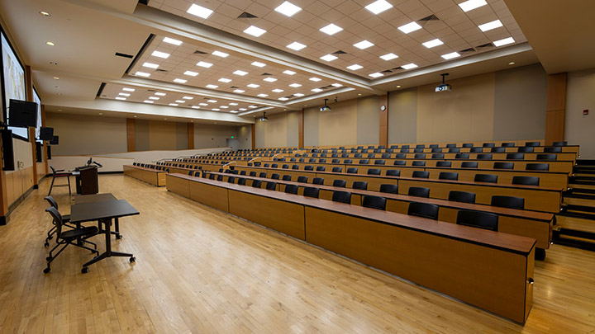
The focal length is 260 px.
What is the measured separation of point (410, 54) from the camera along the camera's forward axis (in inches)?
322

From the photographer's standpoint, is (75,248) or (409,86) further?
(409,86)

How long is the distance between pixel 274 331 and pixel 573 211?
5522mm

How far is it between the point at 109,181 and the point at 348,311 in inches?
562

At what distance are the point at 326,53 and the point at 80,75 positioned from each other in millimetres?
8875

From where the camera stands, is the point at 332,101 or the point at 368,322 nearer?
the point at 368,322

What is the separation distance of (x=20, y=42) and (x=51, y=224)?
500 cm

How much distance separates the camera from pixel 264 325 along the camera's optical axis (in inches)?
81.7

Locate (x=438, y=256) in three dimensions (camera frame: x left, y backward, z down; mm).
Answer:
(-1340, -2441, 857)

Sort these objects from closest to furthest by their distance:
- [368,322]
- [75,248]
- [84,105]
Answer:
[368,322] → [75,248] → [84,105]

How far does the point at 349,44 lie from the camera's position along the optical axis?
7.28m

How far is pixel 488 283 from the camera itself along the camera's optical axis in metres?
2.14

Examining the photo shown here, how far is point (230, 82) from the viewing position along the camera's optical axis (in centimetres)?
1137

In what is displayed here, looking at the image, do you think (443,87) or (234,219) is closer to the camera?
(234,219)

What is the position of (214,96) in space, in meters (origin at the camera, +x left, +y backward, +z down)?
(4.24, -13.10, -3.63)

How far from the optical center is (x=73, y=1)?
474 centimetres

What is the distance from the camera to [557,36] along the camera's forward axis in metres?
5.46

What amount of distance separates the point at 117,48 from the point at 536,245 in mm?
9583

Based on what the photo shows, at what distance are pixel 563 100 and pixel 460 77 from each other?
324cm

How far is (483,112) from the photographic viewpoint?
10016mm

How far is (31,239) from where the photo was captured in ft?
13.4

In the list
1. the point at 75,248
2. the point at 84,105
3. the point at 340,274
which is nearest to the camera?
the point at 340,274

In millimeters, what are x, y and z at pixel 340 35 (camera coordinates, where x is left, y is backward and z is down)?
(-1140, -6746, -3453)
